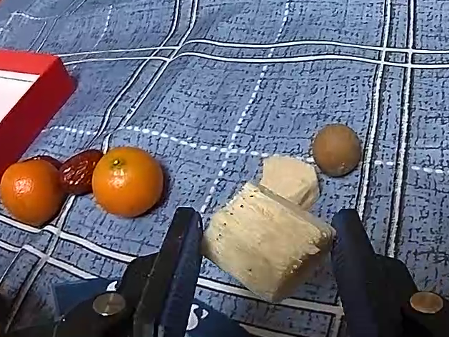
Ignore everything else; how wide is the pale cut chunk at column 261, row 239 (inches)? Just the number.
1.1
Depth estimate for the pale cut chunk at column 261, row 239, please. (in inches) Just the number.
4.2
